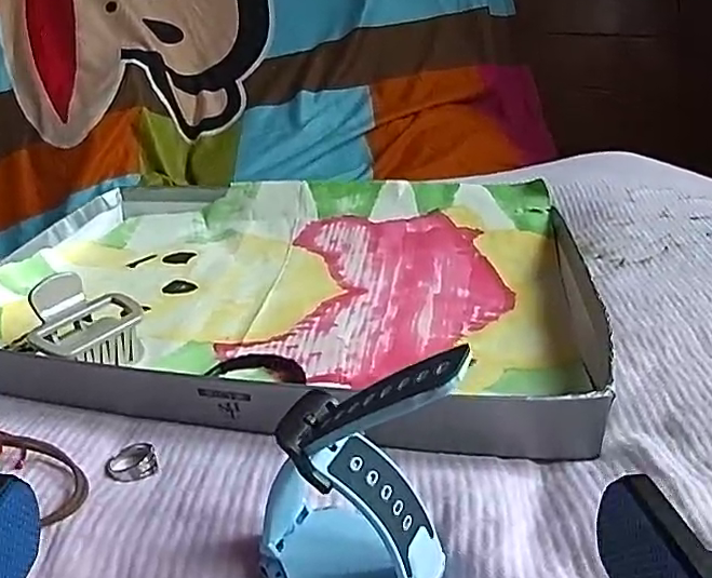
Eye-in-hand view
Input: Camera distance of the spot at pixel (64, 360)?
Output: 279 millimetres
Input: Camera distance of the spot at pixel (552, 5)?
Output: 1518 millimetres
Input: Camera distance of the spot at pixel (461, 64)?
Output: 1409 millimetres
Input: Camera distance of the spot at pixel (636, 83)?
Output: 1540 millimetres
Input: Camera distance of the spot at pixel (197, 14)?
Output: 1420 millimetres
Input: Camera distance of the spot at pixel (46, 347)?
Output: 289 millimetres
